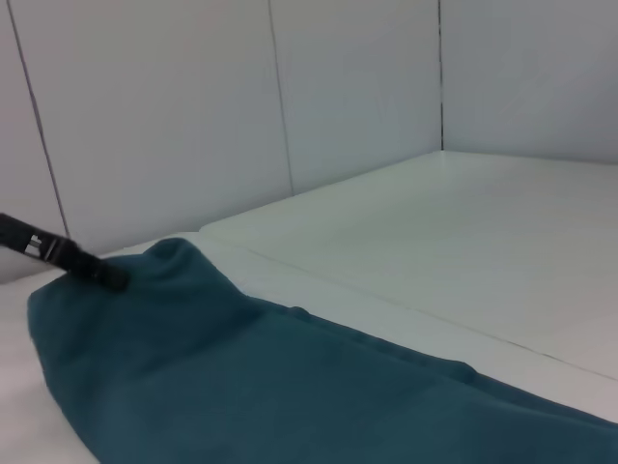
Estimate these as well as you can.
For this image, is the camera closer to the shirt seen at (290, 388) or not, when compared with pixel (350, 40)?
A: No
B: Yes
B

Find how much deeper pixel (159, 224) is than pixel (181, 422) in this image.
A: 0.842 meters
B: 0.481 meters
B

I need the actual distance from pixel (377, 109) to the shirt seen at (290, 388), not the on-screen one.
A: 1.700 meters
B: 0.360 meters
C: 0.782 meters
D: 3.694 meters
C

